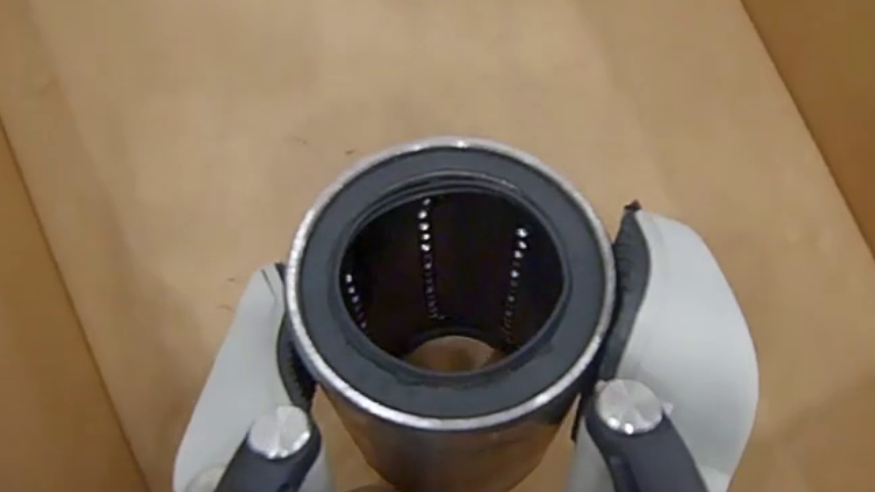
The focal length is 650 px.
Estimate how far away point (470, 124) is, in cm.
17.6
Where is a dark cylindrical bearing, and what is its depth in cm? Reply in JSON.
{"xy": [444, 447], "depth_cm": 10.2}
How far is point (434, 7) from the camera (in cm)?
17.9
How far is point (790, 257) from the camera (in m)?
0.173
